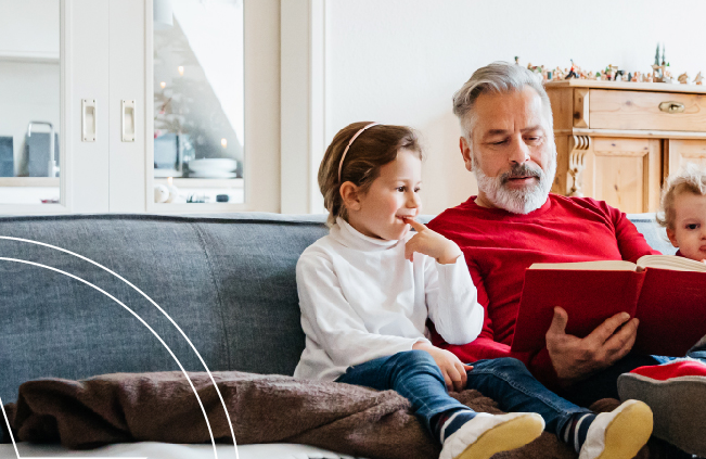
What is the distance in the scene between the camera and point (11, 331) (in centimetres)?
144

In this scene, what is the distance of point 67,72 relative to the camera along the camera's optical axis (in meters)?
3.19

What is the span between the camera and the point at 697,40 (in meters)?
4.12

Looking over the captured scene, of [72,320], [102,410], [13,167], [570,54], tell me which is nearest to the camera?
[102,410]

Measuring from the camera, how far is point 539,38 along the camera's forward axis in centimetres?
383

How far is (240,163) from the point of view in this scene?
3.50 meters

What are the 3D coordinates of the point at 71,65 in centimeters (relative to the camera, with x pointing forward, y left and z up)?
(320, 93, 54)

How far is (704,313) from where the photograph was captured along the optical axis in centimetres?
135

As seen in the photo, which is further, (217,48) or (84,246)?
(217,48)

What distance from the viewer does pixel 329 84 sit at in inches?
136

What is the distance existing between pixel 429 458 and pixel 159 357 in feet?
1.71

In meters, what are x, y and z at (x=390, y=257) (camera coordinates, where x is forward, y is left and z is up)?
(1.67, -0.07, -0.05)

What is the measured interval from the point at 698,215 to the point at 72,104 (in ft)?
7.12

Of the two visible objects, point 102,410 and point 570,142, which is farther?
point 570,142

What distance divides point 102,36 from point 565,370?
234 centimetres

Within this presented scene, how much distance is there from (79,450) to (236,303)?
0.47 meters

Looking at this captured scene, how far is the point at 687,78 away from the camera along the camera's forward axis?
3.86m

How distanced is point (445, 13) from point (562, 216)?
1951 mm

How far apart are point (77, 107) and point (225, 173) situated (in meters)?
0.56

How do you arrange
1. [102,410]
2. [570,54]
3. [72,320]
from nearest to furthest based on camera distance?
[102,410] < [72,320] < [570,54]

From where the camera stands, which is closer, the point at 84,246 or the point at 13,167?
the point at 84,246

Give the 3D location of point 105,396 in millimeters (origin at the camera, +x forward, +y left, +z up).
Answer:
(1191, 310, -210)

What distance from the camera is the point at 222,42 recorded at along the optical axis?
3470mm
